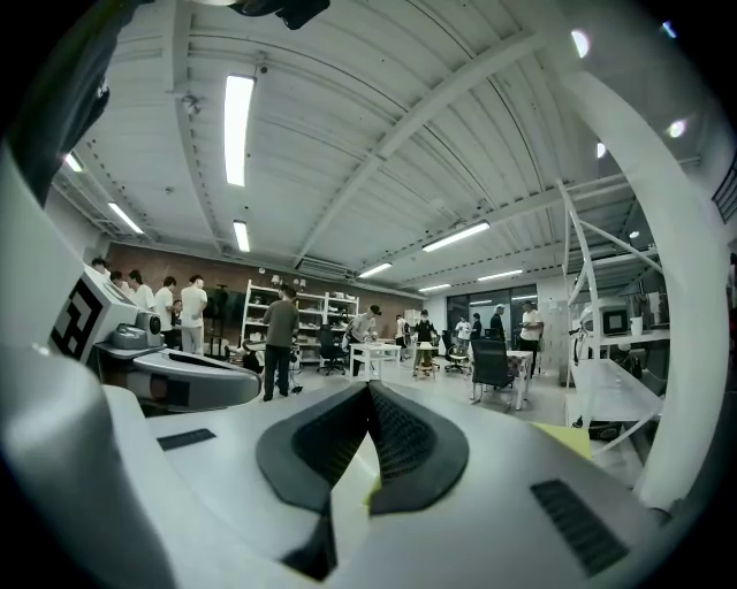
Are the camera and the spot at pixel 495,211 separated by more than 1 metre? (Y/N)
Y
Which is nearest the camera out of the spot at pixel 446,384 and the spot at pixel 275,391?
The spot at pixel 275,391
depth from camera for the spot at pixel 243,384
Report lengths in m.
0.11 metres
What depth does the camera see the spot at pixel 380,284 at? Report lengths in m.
5.75 metres
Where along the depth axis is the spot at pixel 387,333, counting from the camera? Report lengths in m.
5.56 metres
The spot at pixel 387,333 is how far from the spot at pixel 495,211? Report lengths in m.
4.43 metres
